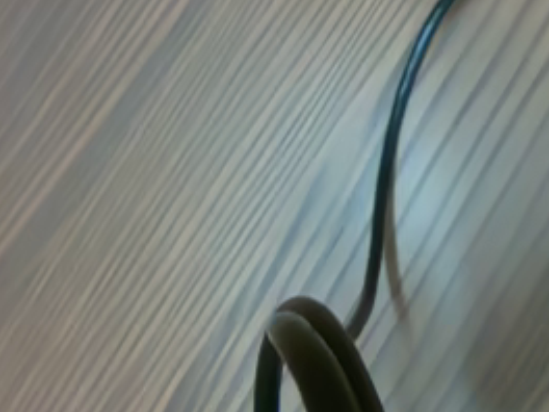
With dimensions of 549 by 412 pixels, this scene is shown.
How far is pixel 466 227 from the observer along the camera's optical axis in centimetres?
25.9

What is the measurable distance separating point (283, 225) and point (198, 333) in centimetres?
5.7

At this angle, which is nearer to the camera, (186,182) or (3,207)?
(186,182)

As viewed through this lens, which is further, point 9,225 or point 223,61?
point 9,225

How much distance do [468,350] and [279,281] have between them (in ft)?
0.266

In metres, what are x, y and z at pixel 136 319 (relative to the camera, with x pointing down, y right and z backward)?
(0.047, -0.056, -0.295)

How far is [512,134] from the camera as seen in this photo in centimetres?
25.6

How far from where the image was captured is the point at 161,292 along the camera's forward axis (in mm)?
293

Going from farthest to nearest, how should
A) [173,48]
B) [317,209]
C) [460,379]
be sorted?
[173,48] > [317,209] > [460,379]

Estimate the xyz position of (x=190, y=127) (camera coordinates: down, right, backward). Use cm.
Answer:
(-3.2, -3.3, -29.5)

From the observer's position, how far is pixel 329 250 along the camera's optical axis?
27.4 centimetres

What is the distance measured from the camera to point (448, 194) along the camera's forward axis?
0.262m

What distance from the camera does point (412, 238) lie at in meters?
0.264

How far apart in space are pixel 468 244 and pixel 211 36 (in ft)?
0.455

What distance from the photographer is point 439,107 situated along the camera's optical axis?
0.266 meters

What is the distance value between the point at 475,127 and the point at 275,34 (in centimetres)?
9.2

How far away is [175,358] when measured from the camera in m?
0.289

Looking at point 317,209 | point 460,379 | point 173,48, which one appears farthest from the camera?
point 173,48

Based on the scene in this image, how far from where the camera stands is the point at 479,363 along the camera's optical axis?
0.830 ft

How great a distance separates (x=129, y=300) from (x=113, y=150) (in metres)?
0.064

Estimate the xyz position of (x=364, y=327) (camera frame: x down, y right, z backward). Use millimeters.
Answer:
(49, 37, -267)

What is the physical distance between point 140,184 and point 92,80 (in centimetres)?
5.0

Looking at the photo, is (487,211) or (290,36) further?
(290,36)
